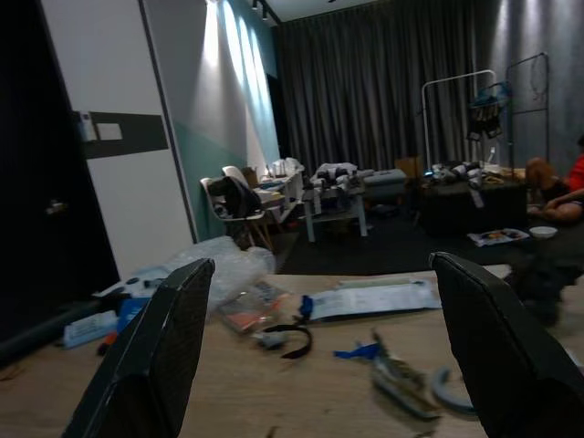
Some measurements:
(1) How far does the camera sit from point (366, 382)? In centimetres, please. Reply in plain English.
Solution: The depth of point (366, 382) is 40.2 centimetres.
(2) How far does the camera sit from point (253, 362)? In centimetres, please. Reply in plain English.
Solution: The depth of point (253, 362) is 46.5 centimetres.
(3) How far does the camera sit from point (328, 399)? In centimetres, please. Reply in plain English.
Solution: The depth of point (328, 399) is 38.5 centimetres.
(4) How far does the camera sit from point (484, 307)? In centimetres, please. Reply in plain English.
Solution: The depth of point (484, 307) is 7.9 centimetres.
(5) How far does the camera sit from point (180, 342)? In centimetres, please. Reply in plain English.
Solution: The depth of point (180, 342) is 8.0 centimetres.
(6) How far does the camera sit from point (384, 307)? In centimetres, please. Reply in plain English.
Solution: The depth of point (384, 307) is 54.4 centimetres.
